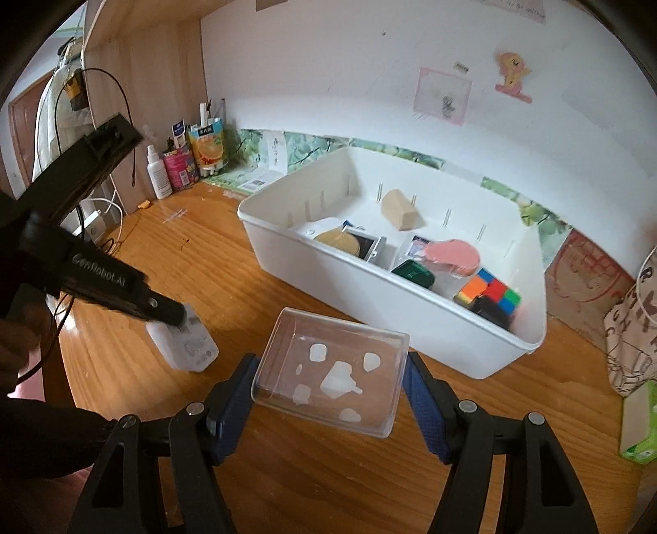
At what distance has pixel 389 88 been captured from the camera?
0.913 feet

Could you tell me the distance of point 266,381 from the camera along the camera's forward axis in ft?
0.355

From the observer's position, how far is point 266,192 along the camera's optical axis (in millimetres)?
279

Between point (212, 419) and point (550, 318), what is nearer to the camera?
point (212, 419)

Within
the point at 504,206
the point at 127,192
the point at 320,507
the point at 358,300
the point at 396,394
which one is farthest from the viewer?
the point at 127,192

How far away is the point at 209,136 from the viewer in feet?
1.470

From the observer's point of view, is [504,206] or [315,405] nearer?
[315,405]

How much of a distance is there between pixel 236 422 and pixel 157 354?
22.3 centimetres

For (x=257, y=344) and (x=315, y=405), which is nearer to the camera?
(x=315, y=405)

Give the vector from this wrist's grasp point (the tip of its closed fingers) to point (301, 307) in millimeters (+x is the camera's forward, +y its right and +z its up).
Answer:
(147, -35, 18)

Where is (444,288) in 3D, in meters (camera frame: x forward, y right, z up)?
(0.252, 0.119, 0.002)

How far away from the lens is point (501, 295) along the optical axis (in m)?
0.212

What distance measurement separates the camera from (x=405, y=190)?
378mm

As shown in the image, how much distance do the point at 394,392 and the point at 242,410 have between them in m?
0.064

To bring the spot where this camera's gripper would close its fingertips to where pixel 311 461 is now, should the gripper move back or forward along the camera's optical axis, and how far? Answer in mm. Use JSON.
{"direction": "forward", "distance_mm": 44}

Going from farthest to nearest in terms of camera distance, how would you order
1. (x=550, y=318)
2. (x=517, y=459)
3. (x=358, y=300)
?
(x=550, y=318) → (x=358, y=300) → (x=517, y=459)

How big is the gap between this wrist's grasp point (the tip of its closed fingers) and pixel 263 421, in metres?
0.119

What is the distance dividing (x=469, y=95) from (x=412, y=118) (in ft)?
0.317

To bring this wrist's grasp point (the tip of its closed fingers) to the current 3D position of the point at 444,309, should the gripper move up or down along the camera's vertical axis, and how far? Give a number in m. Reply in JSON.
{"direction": "up", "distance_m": 0.023}

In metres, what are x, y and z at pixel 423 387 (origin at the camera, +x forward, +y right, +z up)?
(0.089, 0.035, -0.038)

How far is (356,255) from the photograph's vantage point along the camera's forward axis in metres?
0.273

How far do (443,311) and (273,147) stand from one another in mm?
488

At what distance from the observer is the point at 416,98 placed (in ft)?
0.886

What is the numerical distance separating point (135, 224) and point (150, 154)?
165 mm

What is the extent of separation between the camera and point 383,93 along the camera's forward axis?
0.953 ft

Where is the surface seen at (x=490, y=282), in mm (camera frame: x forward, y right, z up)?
(224, 160, 8)

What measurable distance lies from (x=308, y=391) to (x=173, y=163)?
0.594 meters
